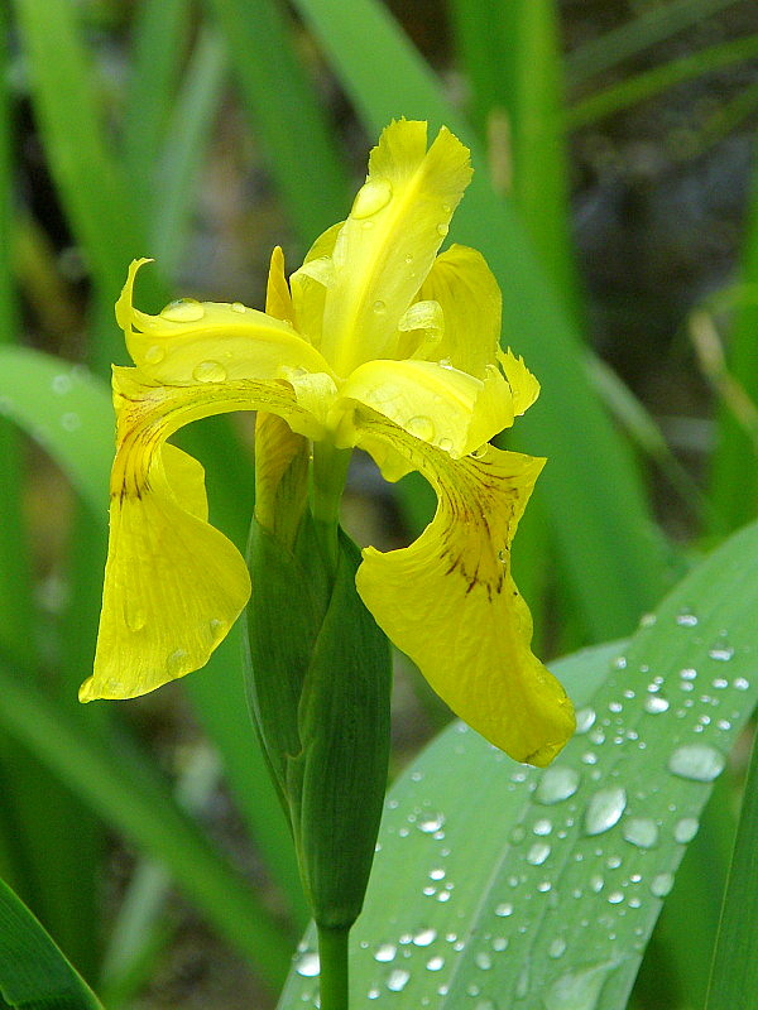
Operator: How far from the yellow iris flower near (342, 388) is the spot at pixel (132, 616)? Tell me briefly.
Robot: Approximately 4.7 cm.
Operator: i need the depth for the green bud sheath
Tell me briefly.
Robot: It's roughly 27.1 cm from the lens.
Operator: how far the yellow petal near (470, 599) from the green bud sheath near (318, 711)
Tell me briefly.
Robot: About 3.5 cm apart.
